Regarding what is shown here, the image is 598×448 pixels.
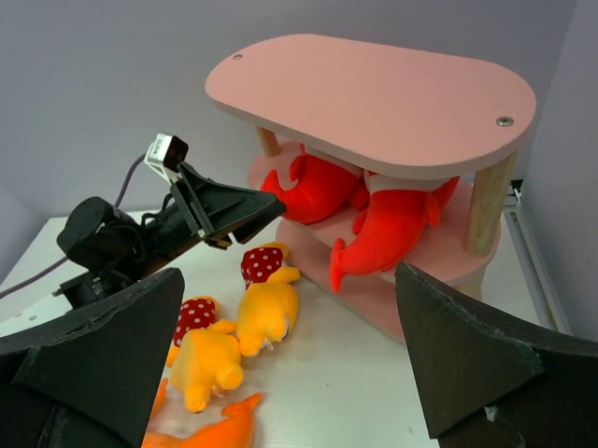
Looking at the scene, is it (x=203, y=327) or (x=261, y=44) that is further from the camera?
(x=203, y=327)

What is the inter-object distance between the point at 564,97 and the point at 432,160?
41.6cm

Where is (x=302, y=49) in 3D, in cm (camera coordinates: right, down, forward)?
(0.2, -23.1, 47.7)

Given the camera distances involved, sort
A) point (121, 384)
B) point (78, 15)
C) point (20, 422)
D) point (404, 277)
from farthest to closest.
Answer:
1. point (78, 15)
2. point (404, 277)
3. point (121, 384)
4. point (20, 422)

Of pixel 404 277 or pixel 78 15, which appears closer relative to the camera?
pixel 404 277

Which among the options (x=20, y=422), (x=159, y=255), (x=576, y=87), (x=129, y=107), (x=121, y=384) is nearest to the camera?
(x=20, y=422)

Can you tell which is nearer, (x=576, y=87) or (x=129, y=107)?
(x=576, y=87)

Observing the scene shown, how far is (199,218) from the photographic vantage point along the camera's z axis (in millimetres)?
411

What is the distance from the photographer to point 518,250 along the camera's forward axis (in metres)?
0.626

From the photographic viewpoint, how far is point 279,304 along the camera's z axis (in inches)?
21.88

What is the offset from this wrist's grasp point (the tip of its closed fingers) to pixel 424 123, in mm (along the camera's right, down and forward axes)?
(112, -108, 168)

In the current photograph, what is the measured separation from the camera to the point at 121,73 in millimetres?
661

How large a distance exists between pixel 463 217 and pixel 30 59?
77.7 centimetres

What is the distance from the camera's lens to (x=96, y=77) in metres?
0.672

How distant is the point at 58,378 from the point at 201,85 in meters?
0.664

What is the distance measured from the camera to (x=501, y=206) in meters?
0.356

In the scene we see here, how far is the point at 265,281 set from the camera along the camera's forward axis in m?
0.601

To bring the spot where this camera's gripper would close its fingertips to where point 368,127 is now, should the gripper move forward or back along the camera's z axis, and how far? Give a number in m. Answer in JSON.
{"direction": "forward", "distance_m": 0.182}

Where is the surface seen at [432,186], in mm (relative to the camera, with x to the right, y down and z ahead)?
(140, -43, 391)

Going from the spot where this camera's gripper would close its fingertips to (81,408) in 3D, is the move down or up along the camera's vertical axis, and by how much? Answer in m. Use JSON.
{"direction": "down", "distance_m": 0.021}

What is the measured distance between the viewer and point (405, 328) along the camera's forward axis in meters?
0.136

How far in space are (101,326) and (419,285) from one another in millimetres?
92

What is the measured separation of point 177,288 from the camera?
0.471ft

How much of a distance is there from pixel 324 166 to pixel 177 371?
0.359m

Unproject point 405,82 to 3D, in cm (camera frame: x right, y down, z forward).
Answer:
(10.5, -14.5, 36.8)

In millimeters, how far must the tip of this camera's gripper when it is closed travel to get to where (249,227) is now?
323

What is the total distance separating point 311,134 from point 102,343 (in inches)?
11.14
